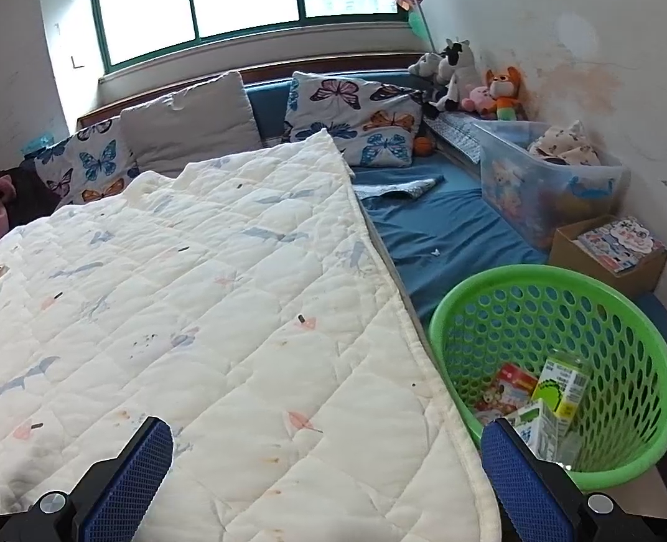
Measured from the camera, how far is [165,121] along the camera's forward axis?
150.1 cm

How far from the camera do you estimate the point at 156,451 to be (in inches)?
3.53

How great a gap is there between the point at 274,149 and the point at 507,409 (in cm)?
57.9

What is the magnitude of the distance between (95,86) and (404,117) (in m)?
1.959

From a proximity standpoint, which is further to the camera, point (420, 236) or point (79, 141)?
point (79, 141)

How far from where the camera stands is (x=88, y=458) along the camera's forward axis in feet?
0.697

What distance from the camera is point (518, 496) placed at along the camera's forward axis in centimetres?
7.6

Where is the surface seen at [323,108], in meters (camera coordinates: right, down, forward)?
(-0.041, -0.704, 1.555)

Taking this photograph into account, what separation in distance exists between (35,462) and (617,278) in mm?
949

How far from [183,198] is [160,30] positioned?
89.34 inches

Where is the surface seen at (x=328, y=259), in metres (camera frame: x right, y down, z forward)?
(-0.005, -0.011, 0.389)

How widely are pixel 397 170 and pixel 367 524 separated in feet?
4.544

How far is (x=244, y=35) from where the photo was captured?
2.034 m

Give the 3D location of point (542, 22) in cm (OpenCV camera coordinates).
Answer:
(70.4, -86.8, 95.7)

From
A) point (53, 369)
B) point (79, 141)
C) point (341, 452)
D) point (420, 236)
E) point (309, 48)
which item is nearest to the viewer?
point (341, 452)

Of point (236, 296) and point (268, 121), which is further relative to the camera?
point (268, 121)

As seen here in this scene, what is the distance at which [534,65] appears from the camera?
109.6 centimetres

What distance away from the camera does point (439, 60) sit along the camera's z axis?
1.538 meters

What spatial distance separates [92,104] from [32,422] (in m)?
2.419

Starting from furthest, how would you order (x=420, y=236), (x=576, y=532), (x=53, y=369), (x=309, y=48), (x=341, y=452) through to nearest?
(x=309, y=48) > (x=420, y=236) > (x=53, y=369) > (x=341, y=452) > (x=576, y=532)

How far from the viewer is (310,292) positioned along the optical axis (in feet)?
1.137

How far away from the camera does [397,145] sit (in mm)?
1510

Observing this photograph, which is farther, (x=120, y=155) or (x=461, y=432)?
(x=120, y=155)
